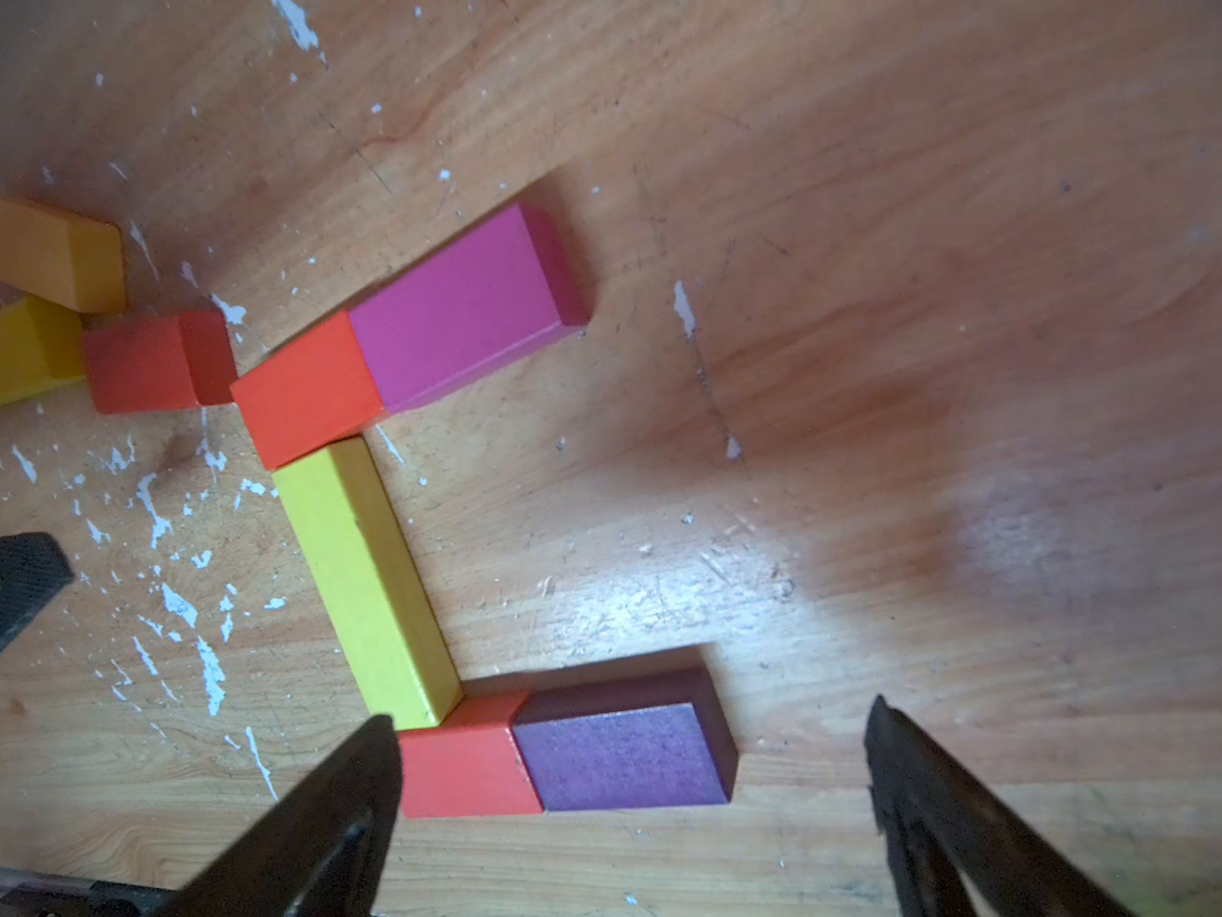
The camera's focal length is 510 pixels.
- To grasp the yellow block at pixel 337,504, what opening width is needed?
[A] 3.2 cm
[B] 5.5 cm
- A
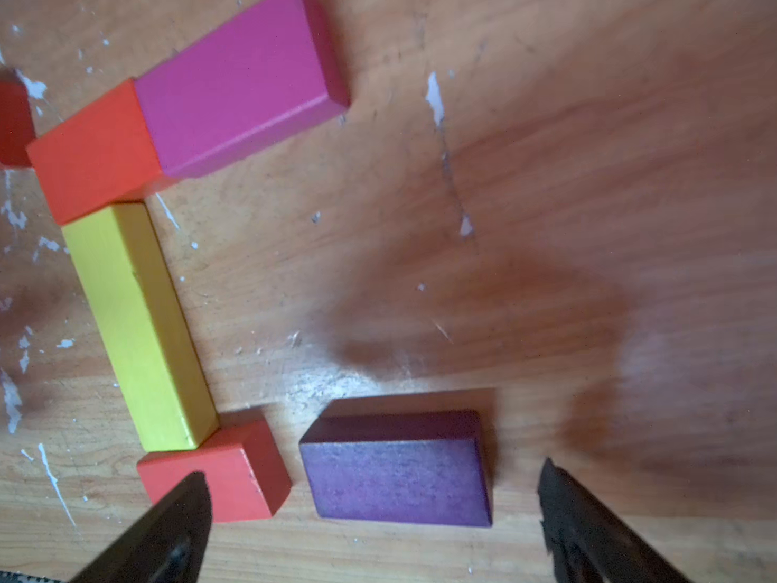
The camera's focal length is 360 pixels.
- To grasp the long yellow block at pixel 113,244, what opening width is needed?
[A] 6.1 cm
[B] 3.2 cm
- B
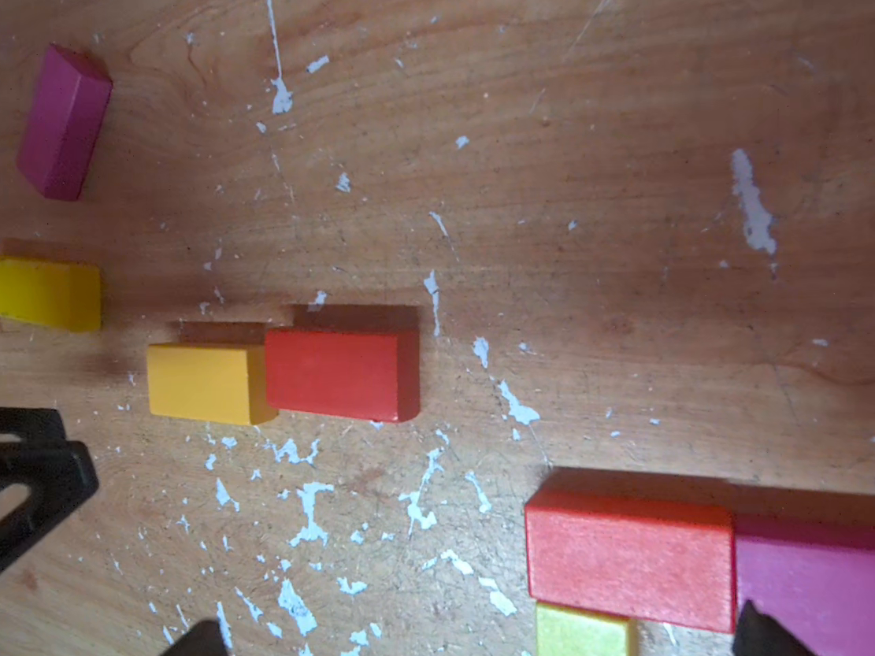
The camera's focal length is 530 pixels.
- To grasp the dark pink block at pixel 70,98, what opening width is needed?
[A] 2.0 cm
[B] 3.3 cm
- B
